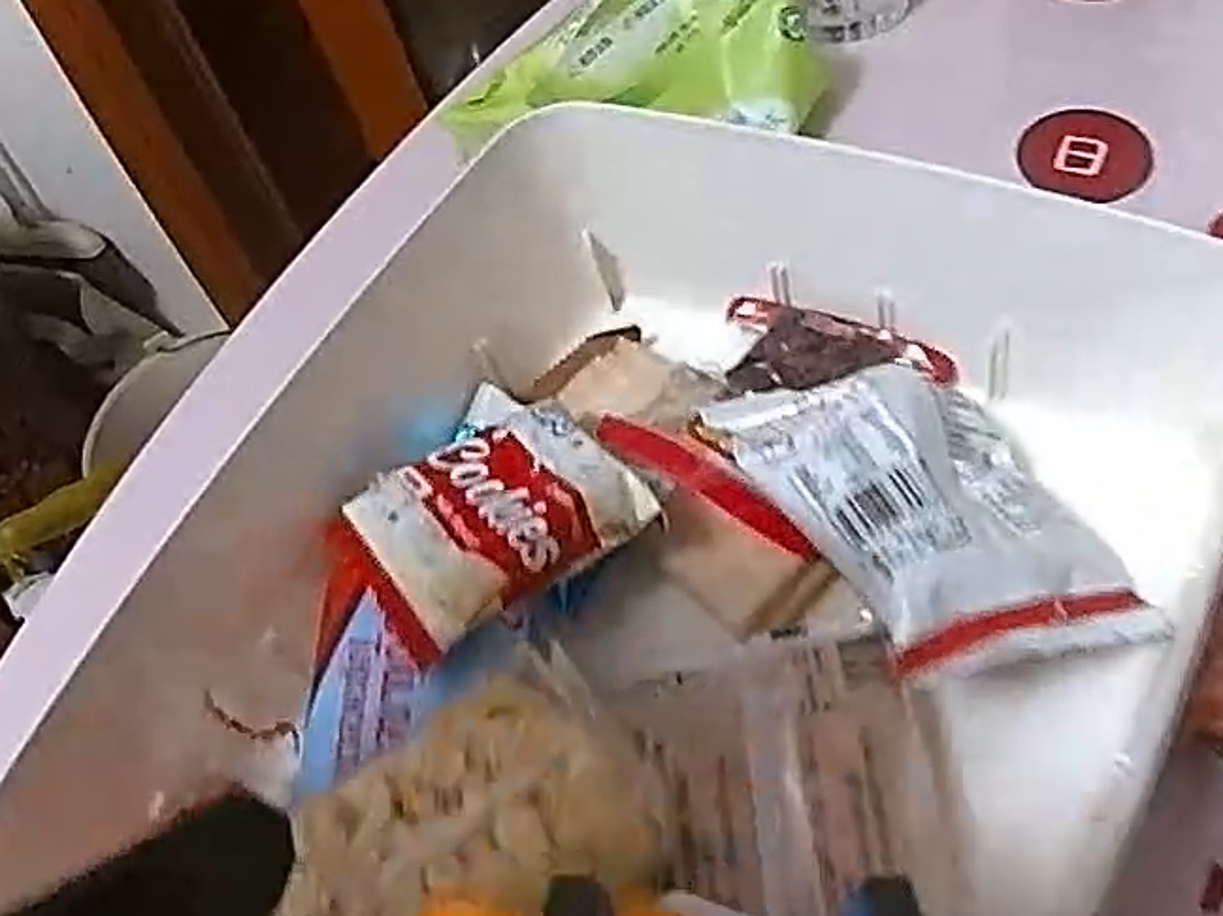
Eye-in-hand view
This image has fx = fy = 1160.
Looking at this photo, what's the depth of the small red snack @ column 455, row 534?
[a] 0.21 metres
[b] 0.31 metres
[b] 0.31 metres
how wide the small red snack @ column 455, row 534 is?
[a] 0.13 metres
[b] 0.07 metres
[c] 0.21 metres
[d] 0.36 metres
[b] 0.07 metres
